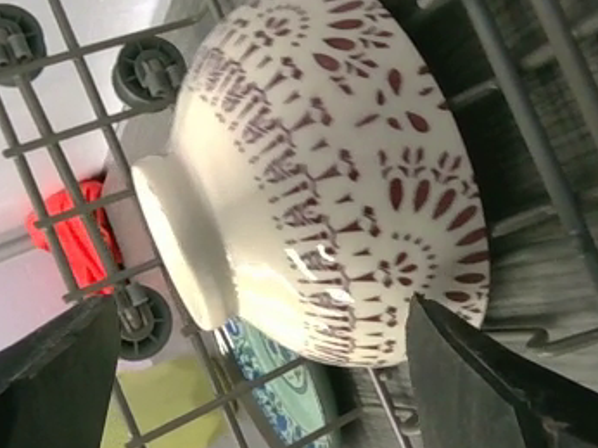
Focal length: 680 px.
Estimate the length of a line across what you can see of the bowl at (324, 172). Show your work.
Actual size ≈ 9.3 cm
Edges: (225, 20), (393, 363)
Size in pixels = √((393 − 225)² + (363 − 20)²) = 382 px
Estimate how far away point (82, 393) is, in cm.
12.1
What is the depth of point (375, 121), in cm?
13.7
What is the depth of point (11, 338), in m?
0.916
